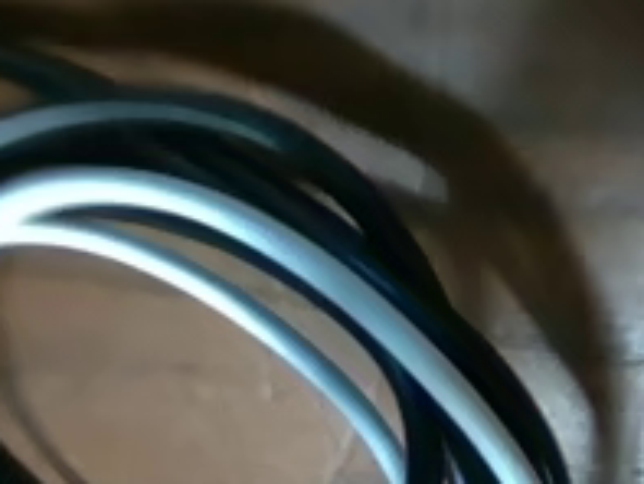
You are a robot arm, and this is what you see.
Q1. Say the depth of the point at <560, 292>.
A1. 0.103 m

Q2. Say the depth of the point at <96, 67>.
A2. 0.118 m

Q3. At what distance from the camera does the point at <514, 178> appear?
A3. 0.101 m

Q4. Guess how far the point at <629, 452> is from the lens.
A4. 0.106 m

